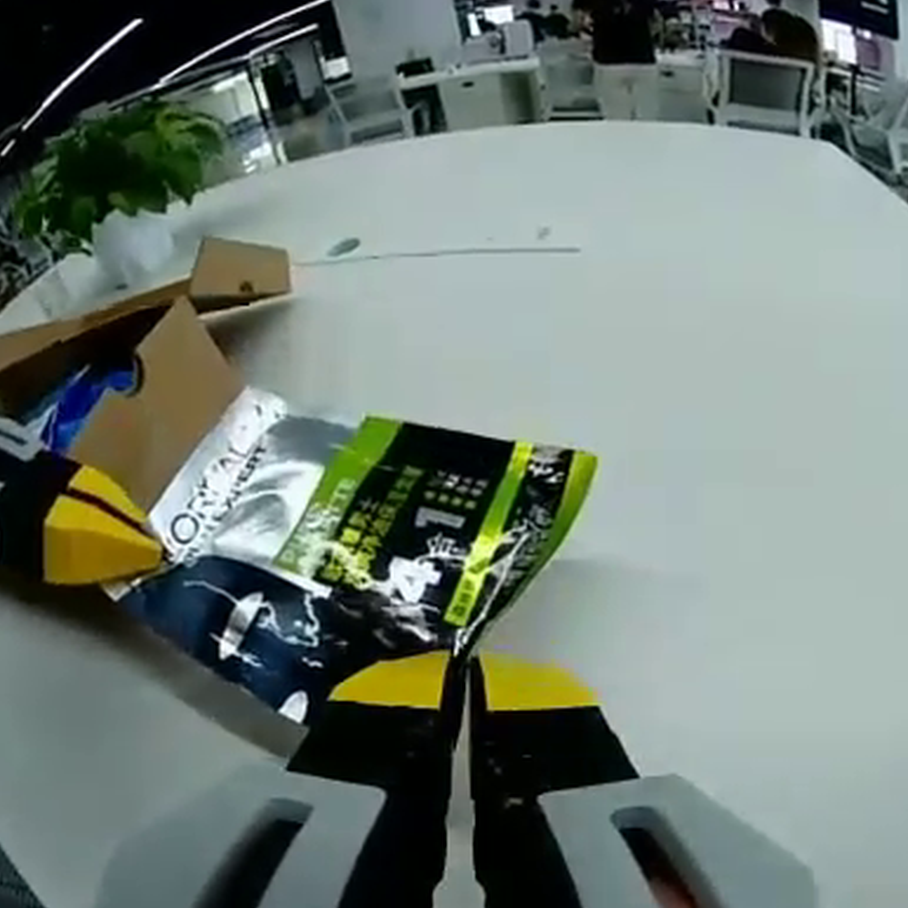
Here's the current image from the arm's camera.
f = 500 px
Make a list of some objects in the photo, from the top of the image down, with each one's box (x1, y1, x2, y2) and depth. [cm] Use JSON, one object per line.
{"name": "white office chair", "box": [536, 40, 602, 122], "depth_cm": 233.6}
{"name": "white office chair", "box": [710, 52, 814, 136], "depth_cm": 161.6}
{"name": "white desk", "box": [656, 52, 708, 122], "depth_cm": 204.3}
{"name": "white office chair", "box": [327, 78, 414, 148], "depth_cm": 278.4}
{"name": "green potted plant", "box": [12, 99, 226, 287], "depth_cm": 53.3}
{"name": "blue plastic package", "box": [40, 362, 136, 452], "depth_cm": 28.4}

